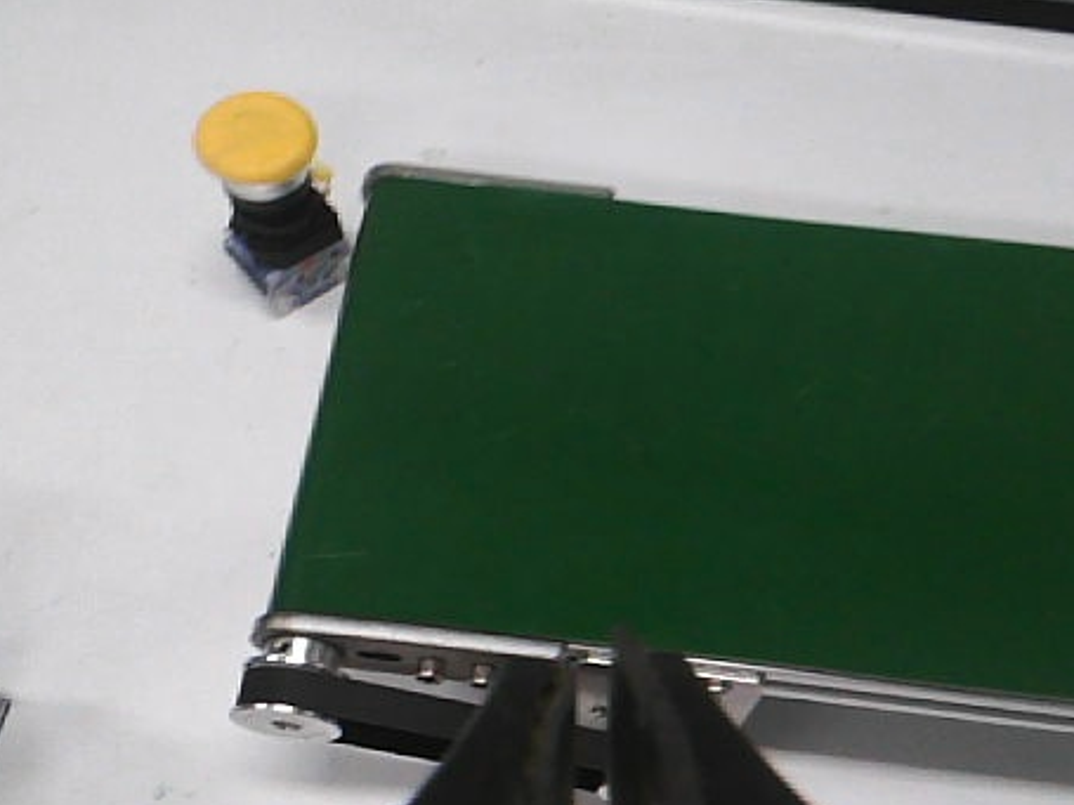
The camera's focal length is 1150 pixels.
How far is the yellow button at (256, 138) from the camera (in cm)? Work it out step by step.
Real size ≈ 3.8 cm
Edges: (194, 138), (317, 138)
Apparent size = 317 − 194 = 123 px
Depth = focal length × real size / apparent size = 1150 × 3.8 / 123 = 35.5 cm
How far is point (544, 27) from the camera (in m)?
0.50
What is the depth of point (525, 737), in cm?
10.2
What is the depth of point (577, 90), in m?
0.48
